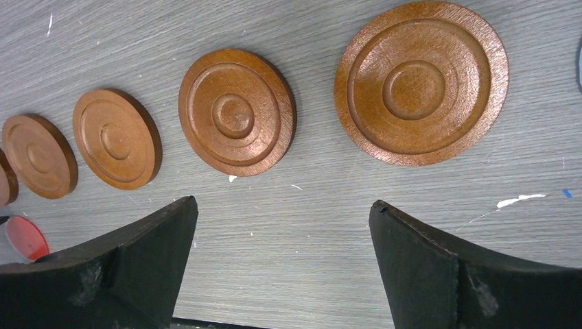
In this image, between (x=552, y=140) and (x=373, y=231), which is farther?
(x=552, y=140)

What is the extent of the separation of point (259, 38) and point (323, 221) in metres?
0.165

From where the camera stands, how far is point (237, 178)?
0.287 m

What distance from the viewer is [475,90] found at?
19.1 centimetres

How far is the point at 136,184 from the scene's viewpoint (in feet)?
1.049

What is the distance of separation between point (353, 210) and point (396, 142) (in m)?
0.073

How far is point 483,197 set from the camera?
0.221 m

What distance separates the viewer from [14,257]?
484 millimetres

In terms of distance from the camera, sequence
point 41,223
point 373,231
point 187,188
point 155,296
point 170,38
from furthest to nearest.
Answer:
1. point 41,223
2. point 187,188
3. point 170,38
4. point 373,231
5. point 155,296

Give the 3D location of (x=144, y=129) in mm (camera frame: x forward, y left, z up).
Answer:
(290, 140, 38)

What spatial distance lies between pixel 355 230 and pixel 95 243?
21.6cm

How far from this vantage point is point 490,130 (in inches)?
8.05

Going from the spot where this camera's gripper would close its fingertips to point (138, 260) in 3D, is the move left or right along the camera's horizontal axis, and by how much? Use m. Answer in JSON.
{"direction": "left", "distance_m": 0.043}

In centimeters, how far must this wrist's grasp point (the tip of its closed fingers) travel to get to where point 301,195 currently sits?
12.3

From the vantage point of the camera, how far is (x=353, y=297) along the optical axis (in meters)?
0.292

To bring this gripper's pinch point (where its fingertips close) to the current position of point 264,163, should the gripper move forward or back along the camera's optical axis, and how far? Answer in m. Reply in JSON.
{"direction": "forward", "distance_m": 0.110}

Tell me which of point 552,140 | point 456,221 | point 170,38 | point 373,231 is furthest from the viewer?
point 170,38

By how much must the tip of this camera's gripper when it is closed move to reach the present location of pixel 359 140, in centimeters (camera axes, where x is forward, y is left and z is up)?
(7.6, -5.8, 3.9)

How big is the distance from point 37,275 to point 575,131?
0.272 m

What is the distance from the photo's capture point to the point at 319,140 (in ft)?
0.811

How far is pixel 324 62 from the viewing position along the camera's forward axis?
224 millimetres

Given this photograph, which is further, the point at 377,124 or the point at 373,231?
the point at 377,124

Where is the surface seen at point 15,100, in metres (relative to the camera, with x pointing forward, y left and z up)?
(0.352, 0.326, 0.081)

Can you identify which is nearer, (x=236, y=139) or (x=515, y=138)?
(x=515, y=138)

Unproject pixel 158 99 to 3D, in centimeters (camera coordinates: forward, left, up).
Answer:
(28.5, 12.5, 6.6)

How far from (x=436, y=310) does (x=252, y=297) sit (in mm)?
290

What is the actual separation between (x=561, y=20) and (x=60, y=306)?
0.864 ft
